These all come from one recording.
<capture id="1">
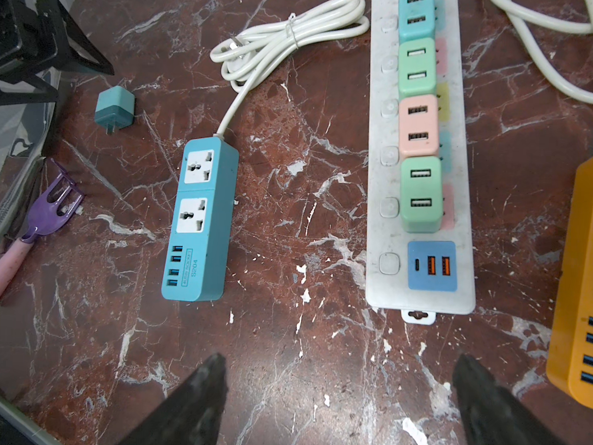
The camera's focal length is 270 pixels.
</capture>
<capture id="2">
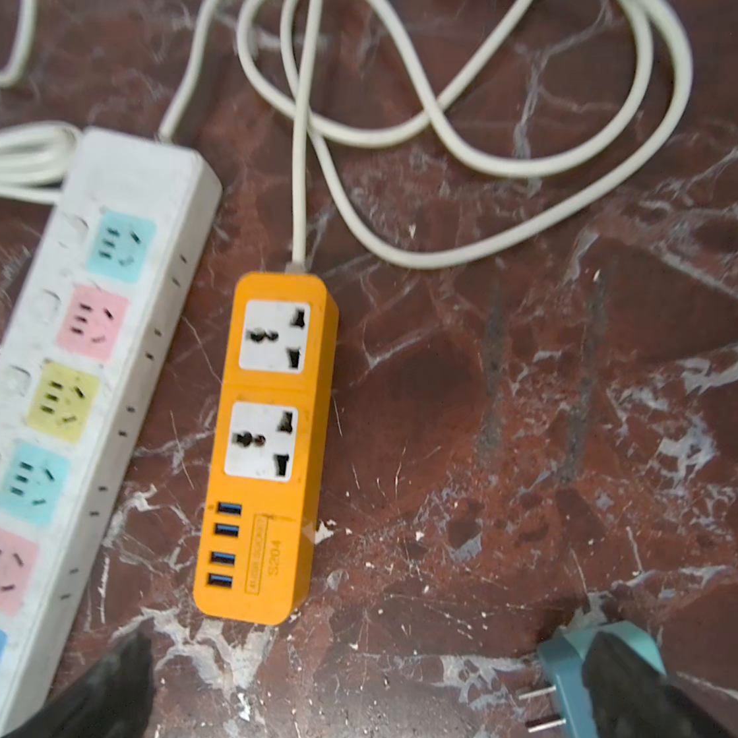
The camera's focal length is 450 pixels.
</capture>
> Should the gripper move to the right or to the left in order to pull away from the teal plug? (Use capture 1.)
Right.
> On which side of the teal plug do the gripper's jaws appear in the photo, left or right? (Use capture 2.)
Left.
